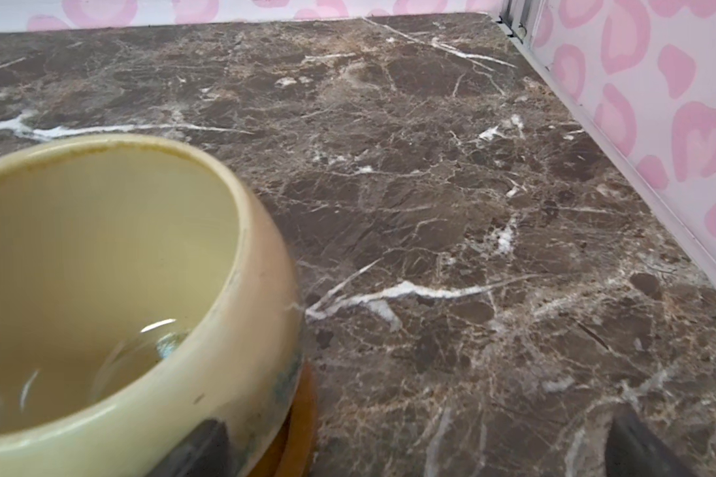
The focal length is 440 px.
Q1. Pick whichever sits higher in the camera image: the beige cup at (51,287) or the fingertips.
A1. The beige cup at (51,287) is higher in the camera image.

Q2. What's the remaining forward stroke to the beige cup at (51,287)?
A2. The beige cup at (51,287): 2.0 inches.

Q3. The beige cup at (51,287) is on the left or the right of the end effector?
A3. Left, no doubt.

